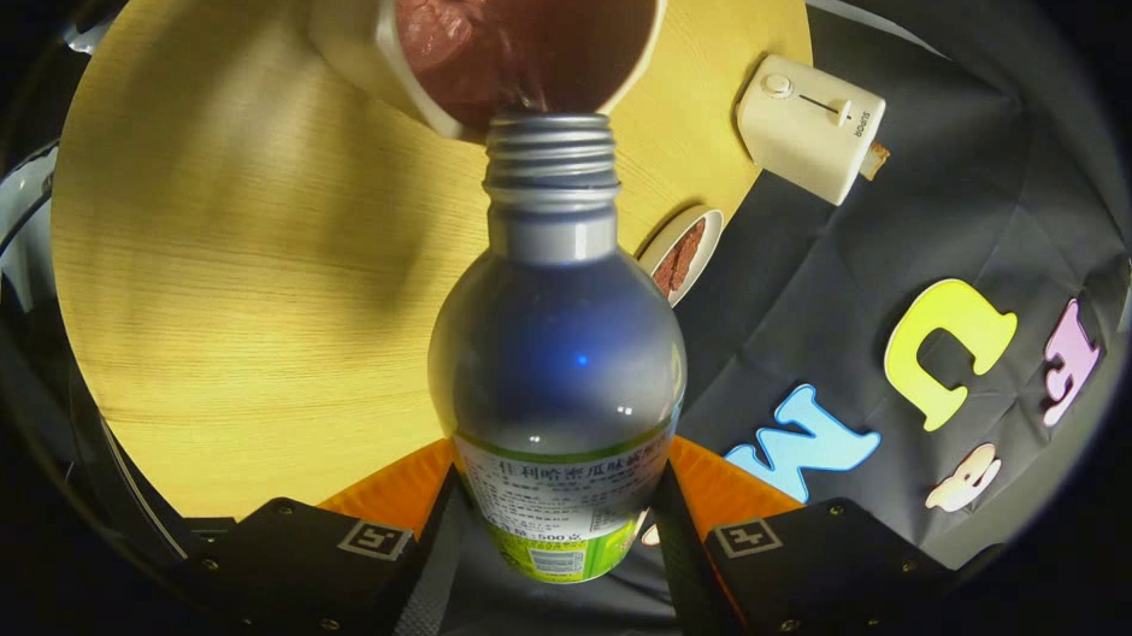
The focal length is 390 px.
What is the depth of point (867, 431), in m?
0.594
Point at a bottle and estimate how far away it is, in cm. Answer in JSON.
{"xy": [559, 346], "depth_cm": 7.6}
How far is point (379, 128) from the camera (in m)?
0.198
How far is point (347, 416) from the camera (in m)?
0.305
